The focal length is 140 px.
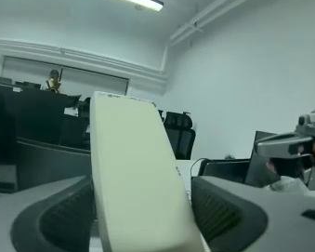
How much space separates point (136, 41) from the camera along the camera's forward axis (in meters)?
3.17

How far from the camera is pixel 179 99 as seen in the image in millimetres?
3089

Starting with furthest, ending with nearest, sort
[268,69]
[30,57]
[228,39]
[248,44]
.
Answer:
[30,57]
[228,39]
[248,44]
[268,69]

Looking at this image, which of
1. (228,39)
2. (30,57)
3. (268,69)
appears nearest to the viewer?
(268,69)

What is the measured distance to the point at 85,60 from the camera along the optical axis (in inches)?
114.08

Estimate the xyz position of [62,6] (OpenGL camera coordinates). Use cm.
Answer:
(-234.1, 294.1, -226.4)

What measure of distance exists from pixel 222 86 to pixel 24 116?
7.562 feet

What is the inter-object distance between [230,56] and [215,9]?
0.83 m

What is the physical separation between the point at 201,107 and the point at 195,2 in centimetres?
209.0

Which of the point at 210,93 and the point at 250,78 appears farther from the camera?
the point at 210,93

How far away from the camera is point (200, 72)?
252.5 cm

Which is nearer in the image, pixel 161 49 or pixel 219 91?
pixel 219 91

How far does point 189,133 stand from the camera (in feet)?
5.30

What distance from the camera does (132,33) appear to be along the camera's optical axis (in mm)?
3083

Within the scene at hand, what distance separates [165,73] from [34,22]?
12.383 ft

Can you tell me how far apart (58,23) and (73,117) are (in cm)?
313.5

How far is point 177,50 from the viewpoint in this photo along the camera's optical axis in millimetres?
3420

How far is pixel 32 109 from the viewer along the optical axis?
53.5 cm

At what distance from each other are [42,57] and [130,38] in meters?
2.36

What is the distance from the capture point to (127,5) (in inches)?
93.39

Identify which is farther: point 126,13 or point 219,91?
point 126,13

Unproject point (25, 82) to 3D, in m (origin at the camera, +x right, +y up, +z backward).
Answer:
(-3.342, 1.019, -2.544)

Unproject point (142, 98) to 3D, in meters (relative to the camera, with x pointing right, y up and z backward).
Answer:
(-0.395, 0.747, -3.678)
